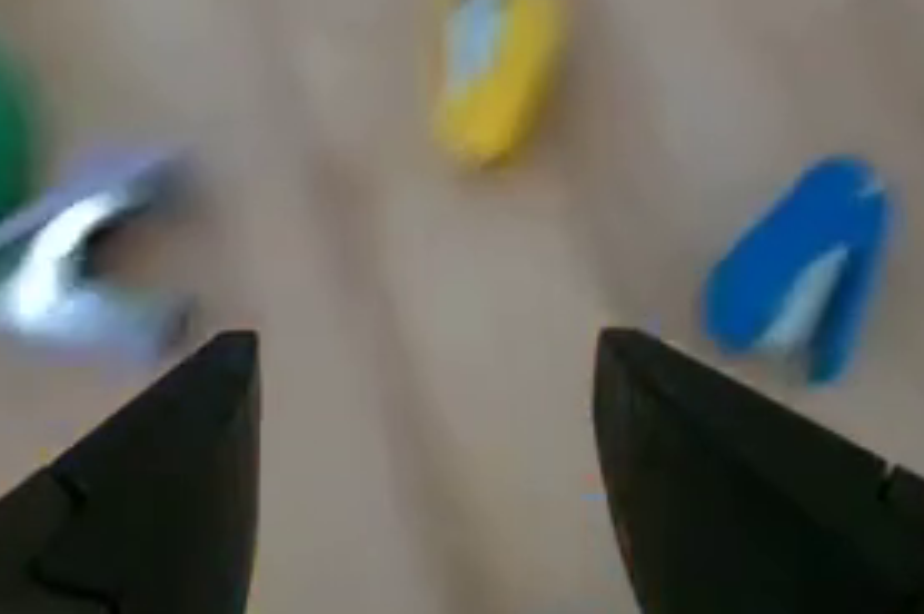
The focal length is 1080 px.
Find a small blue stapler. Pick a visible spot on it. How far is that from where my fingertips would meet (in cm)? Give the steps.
Where the fingertips would meet: at (422, 367), depth ≈ 11.0 cm
Small blue stapler: at (798, 265), depth ≈ 18.6 cm
Forward = object depth - fingertip depth = 18.6 - 11.0 = 7.6 cm
Right of the fingertips ≈ 7.2 cm
Down from the fingertips ≈ -0.4 cm
Distance = √(forward² + right² + down²) = √(7.6² + 7.2² + (-0.4)²) = 10.5 cm
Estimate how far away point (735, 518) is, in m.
0.076
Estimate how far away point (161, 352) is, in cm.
21.7
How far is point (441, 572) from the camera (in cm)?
20.4
